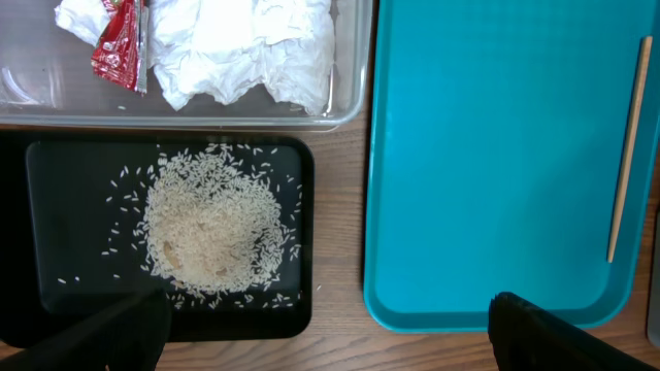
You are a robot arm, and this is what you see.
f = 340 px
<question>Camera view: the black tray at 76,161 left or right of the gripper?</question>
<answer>left</answer>
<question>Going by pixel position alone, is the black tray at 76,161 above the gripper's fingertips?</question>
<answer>yes</answer>
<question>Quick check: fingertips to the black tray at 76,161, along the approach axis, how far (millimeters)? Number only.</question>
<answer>212</answer>
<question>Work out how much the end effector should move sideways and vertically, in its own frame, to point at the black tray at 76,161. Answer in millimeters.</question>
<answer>233 left; 41 down</answer>
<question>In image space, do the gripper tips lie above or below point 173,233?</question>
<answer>below</answer>
